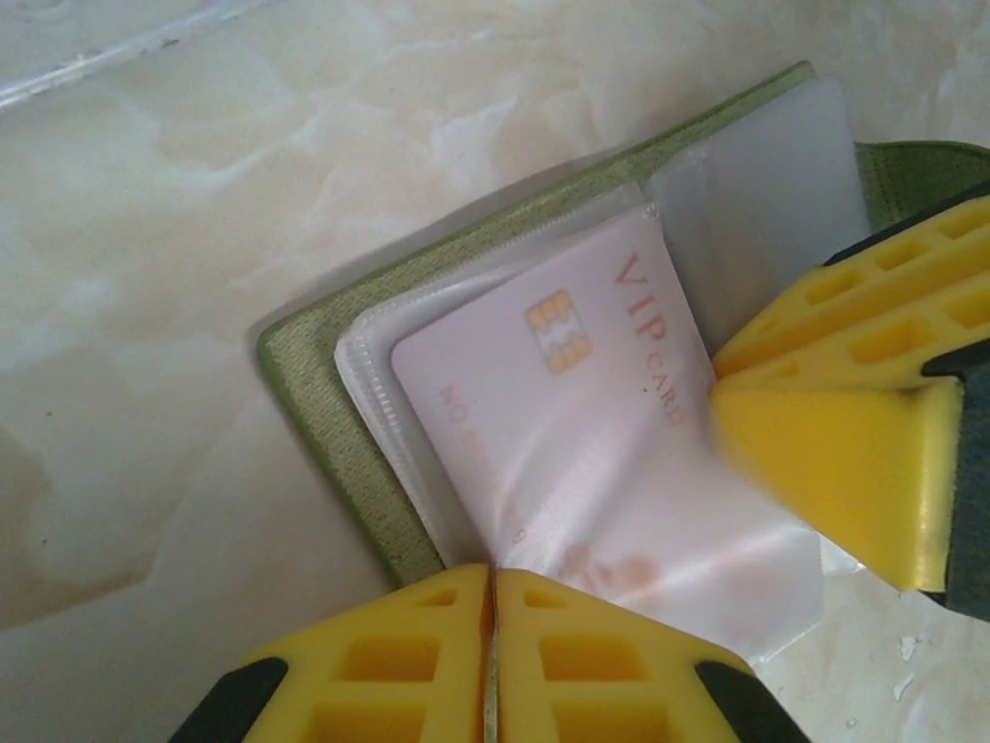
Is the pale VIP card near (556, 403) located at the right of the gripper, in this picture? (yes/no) yes
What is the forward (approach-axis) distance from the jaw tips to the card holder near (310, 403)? Approx. 6 millimetres.
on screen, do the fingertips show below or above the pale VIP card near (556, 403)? The fingertips appear below the pale VIP card near (556, 403) in the picture.
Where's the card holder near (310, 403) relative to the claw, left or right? Confirmed: left.
